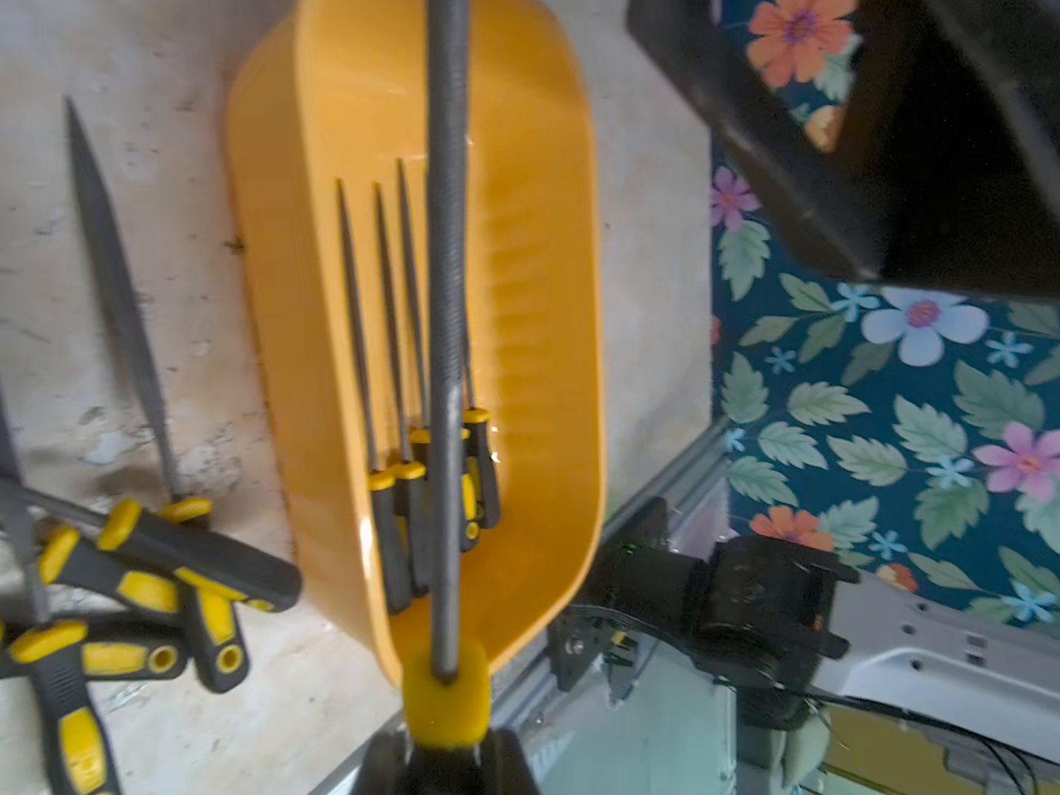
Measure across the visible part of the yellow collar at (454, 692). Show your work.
Real span ~ 1.3 cm
Endpoints: (403, 695), (490, 691)
Apparent span = sqrt((490 - 403)**2 + (695 - 691)**2) = 87 px
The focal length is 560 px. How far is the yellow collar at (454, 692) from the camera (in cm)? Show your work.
Distance from the camera = focal length * real span / apparent span = 560 * 1.3 / 87 = 8.4 cm
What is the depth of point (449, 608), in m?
0.084
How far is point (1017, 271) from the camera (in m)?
0.087
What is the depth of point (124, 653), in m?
0.173
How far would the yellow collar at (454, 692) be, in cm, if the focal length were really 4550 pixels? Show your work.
Distance from the camera = focal length * real span / apparent span = 4550 * 1.3 / 87 = 68.0 cm
